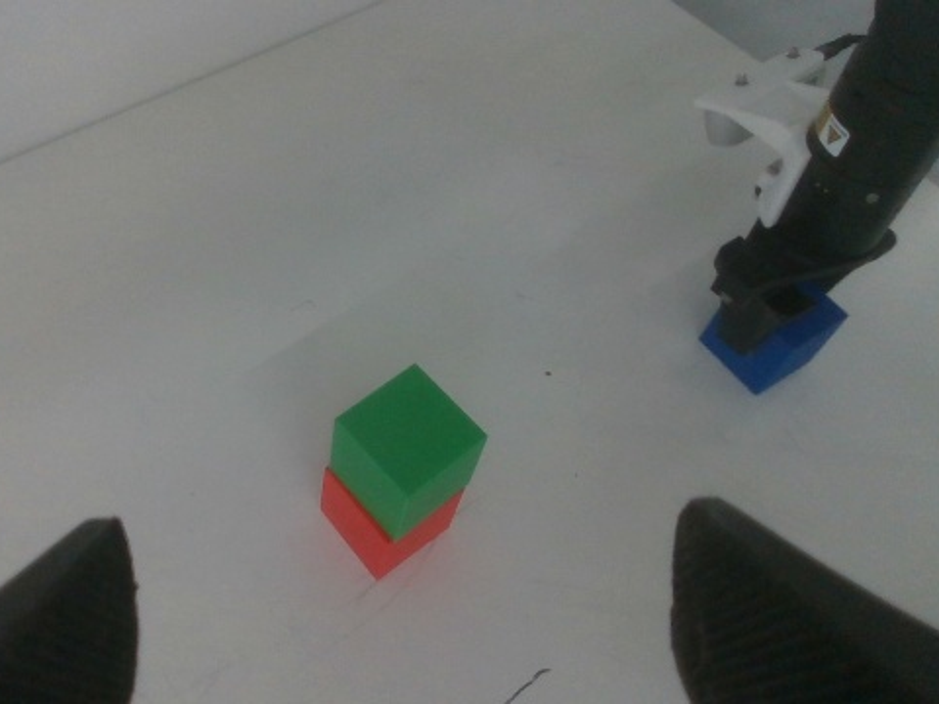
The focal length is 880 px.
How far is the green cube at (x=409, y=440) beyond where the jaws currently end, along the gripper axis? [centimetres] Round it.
About 25 cm, forward only.
